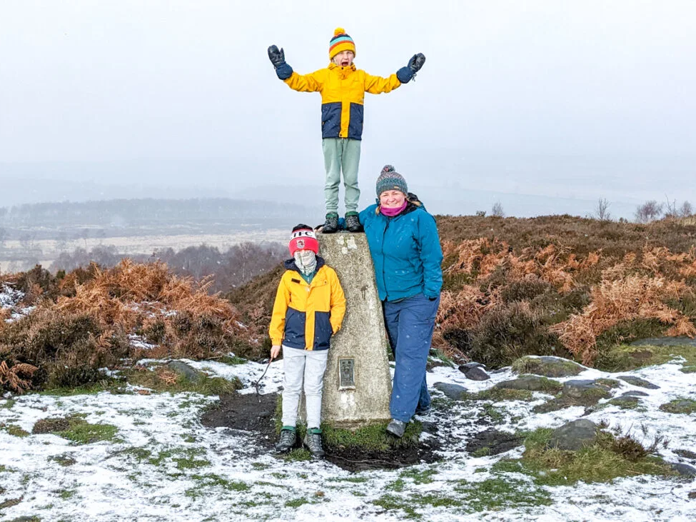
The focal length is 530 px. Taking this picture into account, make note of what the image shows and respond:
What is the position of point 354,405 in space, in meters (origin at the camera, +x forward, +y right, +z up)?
(5.65, 0.07, -1.56)

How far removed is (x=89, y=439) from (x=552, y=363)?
19.0ft

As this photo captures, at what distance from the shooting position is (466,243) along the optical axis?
44.9ft

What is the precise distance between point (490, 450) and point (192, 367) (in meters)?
4.28

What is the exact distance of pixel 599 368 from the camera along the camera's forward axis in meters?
7.76

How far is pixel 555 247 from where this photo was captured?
12395mm

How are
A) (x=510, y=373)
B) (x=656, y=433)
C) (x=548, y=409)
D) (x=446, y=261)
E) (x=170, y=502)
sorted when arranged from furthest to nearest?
1. (x=446, y=261)
2. (x=510, y=373)
3. (x=548, y=409)
4. (x=656, y=433)
5. (x=170, y=502)

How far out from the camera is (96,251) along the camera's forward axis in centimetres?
2911

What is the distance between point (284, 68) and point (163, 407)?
13.5 ft

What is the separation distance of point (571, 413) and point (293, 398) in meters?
2.99

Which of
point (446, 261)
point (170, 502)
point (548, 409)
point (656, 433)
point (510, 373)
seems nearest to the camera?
point (170, 502)

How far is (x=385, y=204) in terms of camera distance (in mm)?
5598

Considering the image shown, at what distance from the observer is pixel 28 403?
5824mm

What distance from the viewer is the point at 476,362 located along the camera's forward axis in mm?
8699

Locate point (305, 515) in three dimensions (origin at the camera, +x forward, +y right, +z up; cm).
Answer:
(368, -30, -179)

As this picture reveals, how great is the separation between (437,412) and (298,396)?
1.94 metres

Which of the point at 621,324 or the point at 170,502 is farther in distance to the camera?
the point at 621,324

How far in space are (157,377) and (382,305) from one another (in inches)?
130

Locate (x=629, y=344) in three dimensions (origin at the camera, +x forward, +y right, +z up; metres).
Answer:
(8.20, 4.37, -1.30)

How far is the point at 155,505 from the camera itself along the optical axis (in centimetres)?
379

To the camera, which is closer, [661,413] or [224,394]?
[661,413]

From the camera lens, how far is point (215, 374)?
291 inches

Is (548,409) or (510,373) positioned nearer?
(548,409)
